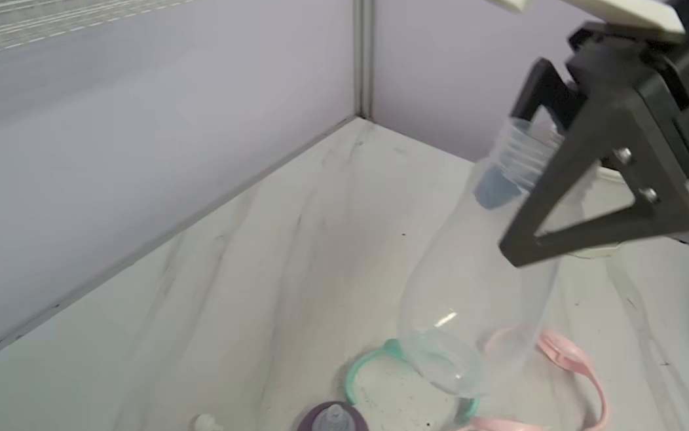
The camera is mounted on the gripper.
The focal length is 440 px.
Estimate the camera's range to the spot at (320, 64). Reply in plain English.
Estimated at 82.7 cm.
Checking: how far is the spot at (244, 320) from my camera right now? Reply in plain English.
It's roughly 54.2 cm from the lens.
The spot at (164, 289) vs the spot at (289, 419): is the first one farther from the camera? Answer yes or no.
Yes.
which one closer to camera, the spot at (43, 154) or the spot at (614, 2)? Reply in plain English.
Pretty sure it's the spot at (614, 2).
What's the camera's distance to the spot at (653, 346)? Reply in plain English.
Roughly 48.5 cm from the viewpoint.
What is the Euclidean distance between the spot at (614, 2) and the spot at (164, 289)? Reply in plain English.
About 55.3 cm, straight-line.
